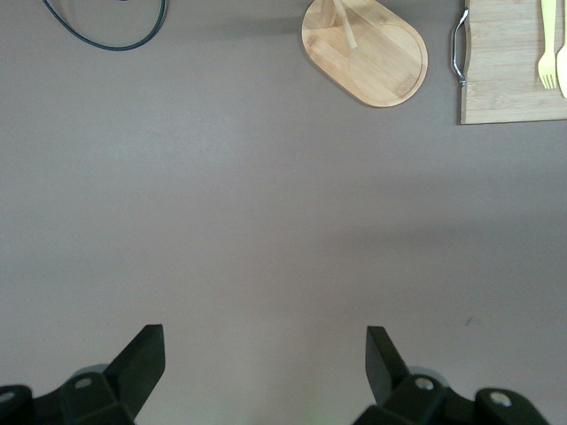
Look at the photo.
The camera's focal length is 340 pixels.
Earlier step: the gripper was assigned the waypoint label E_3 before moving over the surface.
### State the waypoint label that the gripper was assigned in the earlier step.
The gripper was assigned the waypoint label E_3.

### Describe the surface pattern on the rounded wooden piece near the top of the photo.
It has a light wood grain with a curved line following its rounded end.

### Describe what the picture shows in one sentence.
Two black gripper fingers reach in from the bottom over a plain grey surface, with a rounded wooden piece, a rectangular wooden board holding pale utensils, and part of a dark looped cord along the top.

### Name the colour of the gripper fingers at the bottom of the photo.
Black

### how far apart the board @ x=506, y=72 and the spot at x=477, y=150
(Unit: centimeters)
12.8

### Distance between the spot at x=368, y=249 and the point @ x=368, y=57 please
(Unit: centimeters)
32.4

